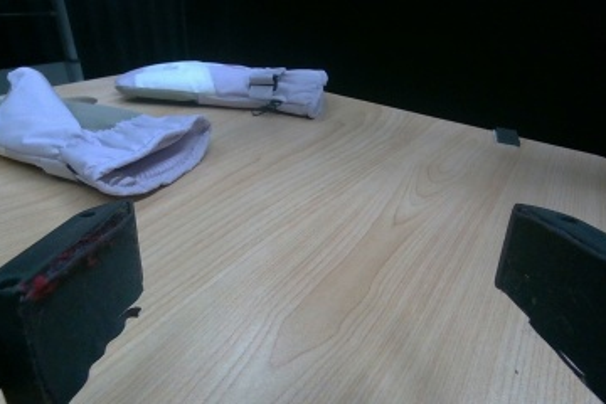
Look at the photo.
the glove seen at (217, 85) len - 9 inches
